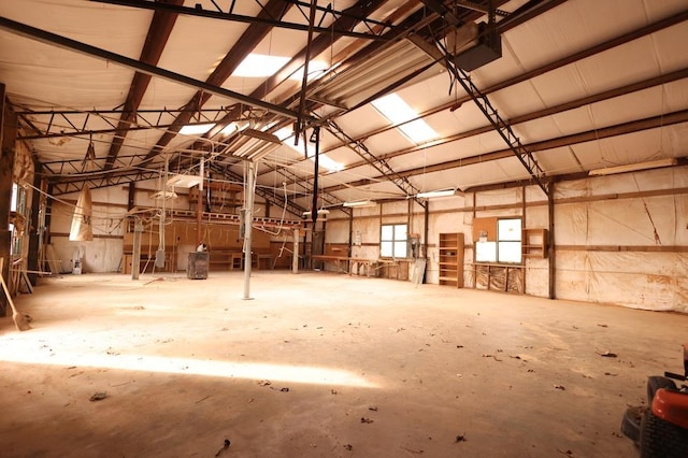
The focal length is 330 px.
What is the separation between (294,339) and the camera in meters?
4.27

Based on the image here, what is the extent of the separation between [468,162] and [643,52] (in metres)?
4.55

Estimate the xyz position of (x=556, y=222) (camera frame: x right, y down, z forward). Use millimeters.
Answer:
(5891, -194, 9195)

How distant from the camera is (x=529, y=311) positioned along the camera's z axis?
699 cm

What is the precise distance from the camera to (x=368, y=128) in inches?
370

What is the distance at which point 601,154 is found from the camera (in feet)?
25.3

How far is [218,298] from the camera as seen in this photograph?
730 centimetres

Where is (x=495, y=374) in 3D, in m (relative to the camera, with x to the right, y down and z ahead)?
(1.49, 1.43, 3.26)

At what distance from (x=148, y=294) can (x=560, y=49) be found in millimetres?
9483

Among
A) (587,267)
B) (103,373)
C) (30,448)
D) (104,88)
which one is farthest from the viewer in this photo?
(587,267)

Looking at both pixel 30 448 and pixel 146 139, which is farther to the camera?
pixel 146 139

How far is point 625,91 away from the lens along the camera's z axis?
5.80 meters

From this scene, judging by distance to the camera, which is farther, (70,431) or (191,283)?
(191,283)

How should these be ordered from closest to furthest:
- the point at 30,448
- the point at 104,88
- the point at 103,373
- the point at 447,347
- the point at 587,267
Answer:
the point at 30,448 < the point at 103,373 < the point at 447,347 < the point at 104,88 < the point at 587,267

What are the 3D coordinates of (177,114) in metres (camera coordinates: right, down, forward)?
(-3.71, -2.55, 7.39)

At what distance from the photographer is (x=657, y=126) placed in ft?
20.7

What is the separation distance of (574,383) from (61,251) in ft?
53.6

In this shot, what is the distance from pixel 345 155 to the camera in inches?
447

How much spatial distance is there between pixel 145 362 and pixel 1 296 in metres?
3.87

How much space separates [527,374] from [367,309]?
3603 mm

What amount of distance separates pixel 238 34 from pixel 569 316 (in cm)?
755

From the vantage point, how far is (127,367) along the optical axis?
10.3 ft

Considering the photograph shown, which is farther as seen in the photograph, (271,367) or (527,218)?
(527,218)
